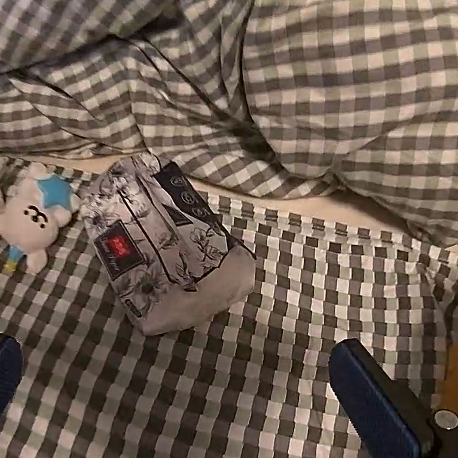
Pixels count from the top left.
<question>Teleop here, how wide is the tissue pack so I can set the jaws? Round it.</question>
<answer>3 in</answer>
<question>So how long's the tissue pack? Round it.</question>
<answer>5 in</answer>
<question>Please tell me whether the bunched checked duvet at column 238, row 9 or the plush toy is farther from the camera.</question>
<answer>the plush toy</answer>
